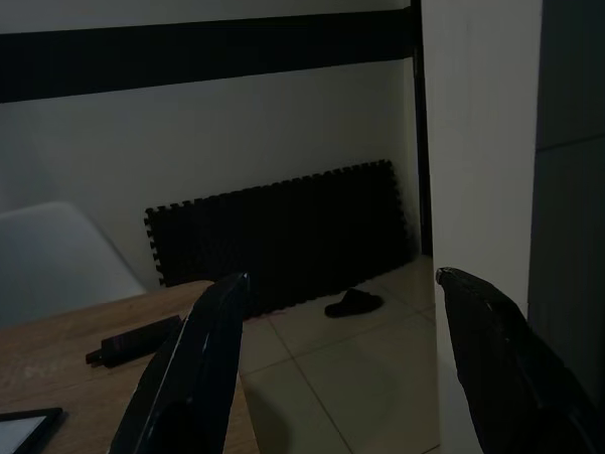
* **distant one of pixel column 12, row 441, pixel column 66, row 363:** pixel column 66, row 363
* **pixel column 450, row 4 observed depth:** 17 in
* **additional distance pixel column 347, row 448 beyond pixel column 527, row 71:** 34 in
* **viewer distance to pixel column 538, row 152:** 15 in
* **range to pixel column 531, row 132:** 15 in
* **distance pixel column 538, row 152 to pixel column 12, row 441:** 20 in
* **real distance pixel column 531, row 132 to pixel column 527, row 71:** 2 in
